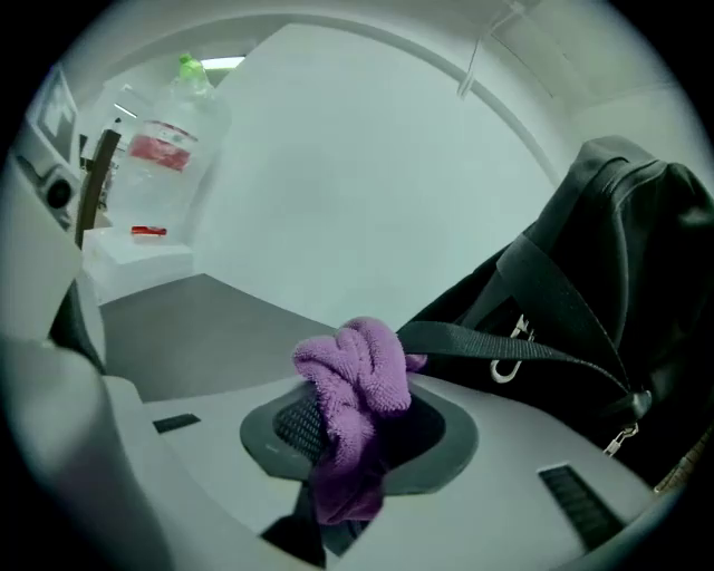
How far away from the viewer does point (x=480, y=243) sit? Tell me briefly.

Estimated at 63.4 centimeters.

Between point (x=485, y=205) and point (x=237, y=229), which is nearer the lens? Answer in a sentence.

The nearer one is point (x=237, y=229).

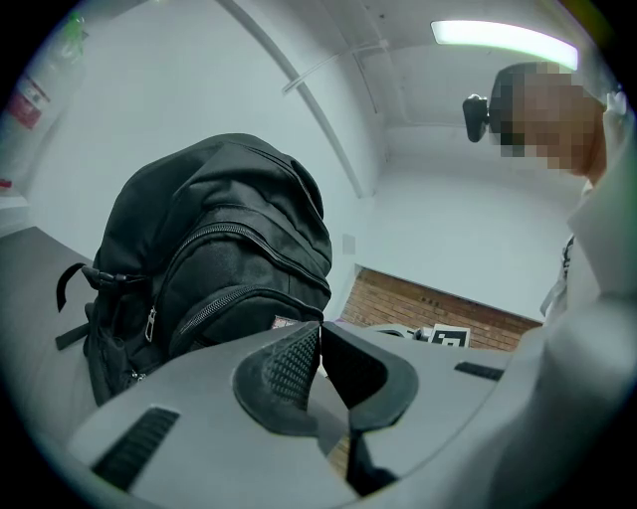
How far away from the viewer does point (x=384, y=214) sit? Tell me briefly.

Estimated at 160.3 centimeters.

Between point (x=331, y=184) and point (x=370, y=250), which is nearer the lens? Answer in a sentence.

The nearer one is point (x=331, y=184).

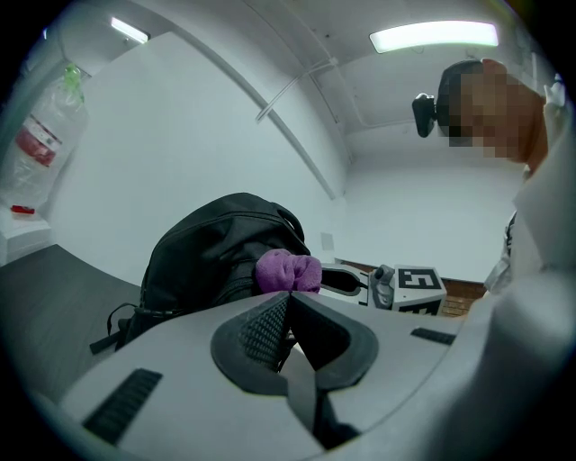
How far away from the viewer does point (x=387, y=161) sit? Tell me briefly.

Estimated at 159.1 centimeters.

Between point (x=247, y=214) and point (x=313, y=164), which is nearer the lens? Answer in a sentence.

The nearer one is point (x=247, y=214).

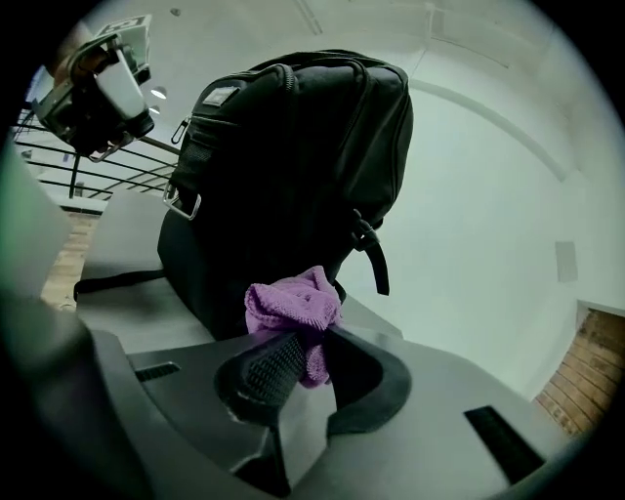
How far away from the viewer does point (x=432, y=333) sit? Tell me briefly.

Estimated at 51.5 centimeters.

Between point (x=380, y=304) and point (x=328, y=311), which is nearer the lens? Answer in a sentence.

The nearer one is point (x=328, y=311).

